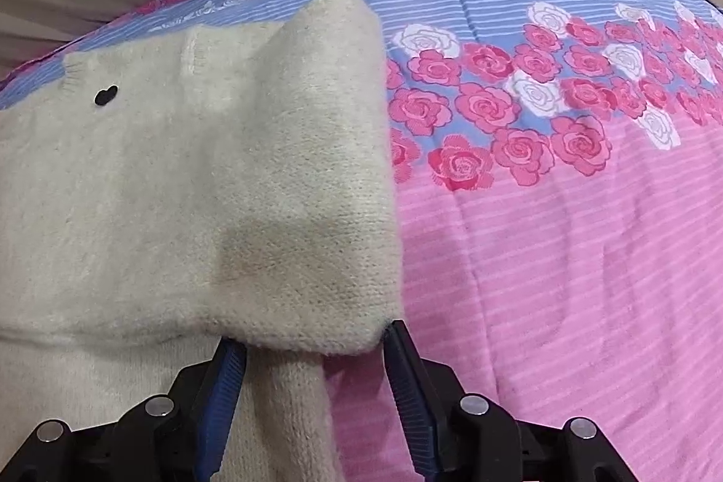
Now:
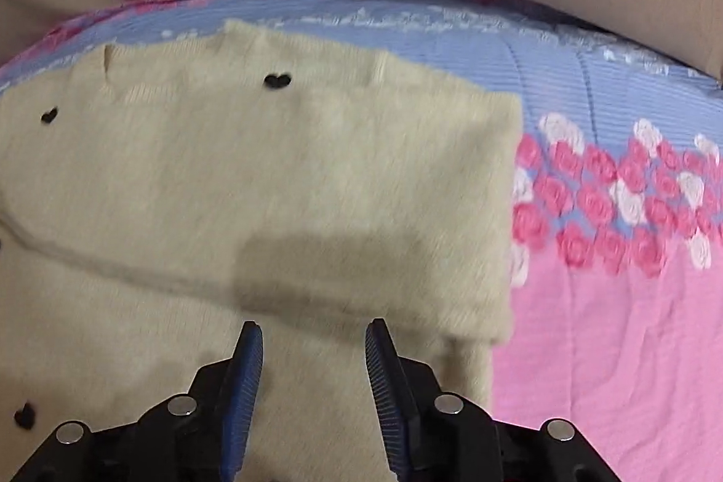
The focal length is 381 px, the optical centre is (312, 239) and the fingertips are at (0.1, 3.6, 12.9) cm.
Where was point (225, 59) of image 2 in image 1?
[66, 91]
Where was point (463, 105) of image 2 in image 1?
[268, 44]
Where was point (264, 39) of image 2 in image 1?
[95, 59]
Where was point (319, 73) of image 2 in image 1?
[142, 73]
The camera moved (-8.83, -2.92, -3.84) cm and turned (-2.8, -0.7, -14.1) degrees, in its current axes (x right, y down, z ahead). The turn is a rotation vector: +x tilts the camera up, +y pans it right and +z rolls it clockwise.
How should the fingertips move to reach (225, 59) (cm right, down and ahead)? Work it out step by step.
Same point in image 1: (66, 91)
Lens distortion: too large to triangulate
Depth by eye: about 27.6 cm
Right of the camera: about -7.0 cm
Down from the camera: about -14.5 cm
Offset = (right, down, depth) - fingertips = (-7.0, -14.5, 27.6) - (0.1, 3.6, 12.9) = (-7.1, -18.1, 14.7) cm
Would the fingertips close on that exact spot? no
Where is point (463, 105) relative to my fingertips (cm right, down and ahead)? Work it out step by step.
Same point in image 1: (268, 44)
Lens distortion: too large to triangulate
Depth by eye: about 23.9 cm
Right of the camera: about 10.5 cm
Down from the camera: about -9.4 cm
Offset = (right, down, depth) - fingertips = (10.5, -9.4, 23.9) - (0.1, 3.6, 12.9) = (10.4, -13.0, 11.0) cm
Would the fingertips close on that exact spot? no
